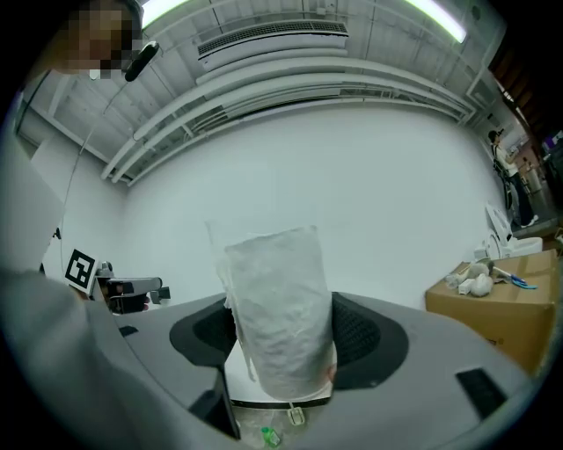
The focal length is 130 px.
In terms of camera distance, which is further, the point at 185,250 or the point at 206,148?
the point at 206,148

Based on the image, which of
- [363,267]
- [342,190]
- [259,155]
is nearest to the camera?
[363,267]

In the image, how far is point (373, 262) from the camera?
72.9 cm

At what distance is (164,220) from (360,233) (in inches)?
63.99

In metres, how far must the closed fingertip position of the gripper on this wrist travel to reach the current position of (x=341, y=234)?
0.78

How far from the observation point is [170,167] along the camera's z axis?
118.0 centimetres

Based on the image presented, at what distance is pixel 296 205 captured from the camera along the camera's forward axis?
2.880 feet

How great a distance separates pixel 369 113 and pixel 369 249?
1.47 m

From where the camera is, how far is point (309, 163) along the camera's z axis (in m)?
0.95

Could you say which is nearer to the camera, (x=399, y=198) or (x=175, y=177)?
(x=399, y=198)

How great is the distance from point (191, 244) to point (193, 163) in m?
0.82

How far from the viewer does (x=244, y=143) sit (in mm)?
1091

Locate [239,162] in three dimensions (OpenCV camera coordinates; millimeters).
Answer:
(-375, -539, 1037)

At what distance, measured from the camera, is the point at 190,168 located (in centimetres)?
111.3

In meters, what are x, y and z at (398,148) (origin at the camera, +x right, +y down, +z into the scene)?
(1.061, -0.712, 0.905)

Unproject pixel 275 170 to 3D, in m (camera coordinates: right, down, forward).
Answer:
(-0.062, -0.423, 0.969)

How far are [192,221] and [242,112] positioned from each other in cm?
119.0

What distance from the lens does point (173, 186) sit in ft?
3.57

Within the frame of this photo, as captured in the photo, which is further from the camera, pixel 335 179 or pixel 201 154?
pixel 201 154

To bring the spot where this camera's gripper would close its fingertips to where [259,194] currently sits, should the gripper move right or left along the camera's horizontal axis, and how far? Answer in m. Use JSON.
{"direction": "left", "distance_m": 0.165}

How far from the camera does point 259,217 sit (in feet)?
2.91

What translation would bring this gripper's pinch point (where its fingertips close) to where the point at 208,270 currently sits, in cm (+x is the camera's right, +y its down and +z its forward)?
(-52.7, 26.4, 73.0)

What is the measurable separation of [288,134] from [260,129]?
301mm

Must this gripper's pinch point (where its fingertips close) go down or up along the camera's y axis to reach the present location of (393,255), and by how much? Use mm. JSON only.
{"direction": "down", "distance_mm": 145}

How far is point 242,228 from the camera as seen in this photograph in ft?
2.89

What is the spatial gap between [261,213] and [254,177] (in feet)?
1.02

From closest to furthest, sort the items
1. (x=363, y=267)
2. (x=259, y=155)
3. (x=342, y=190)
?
(x=363, y=267), (x=342, y=190), (x=259, y=155)
